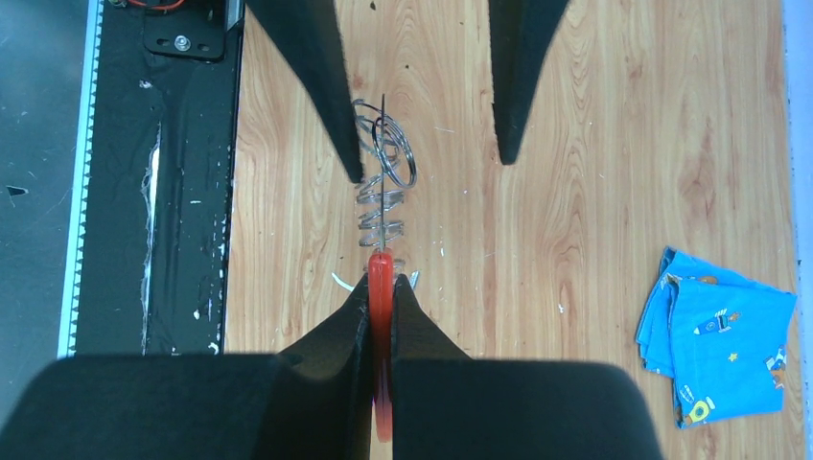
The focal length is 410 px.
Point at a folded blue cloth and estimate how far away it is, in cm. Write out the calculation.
Location: (719, 335)
Edges: (687, 429), (742, 276)
Span in pixels = sqrt((742 - 687)^2 + (429 - 276)^2) = 163 px
True span: about 19.7 cm
Depth = focal length * true span / span in pixels = 410 * 19.7 / 163 = 49.6 cm
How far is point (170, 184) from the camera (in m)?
0.381
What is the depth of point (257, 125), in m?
0.404
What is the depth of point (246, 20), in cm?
41.0
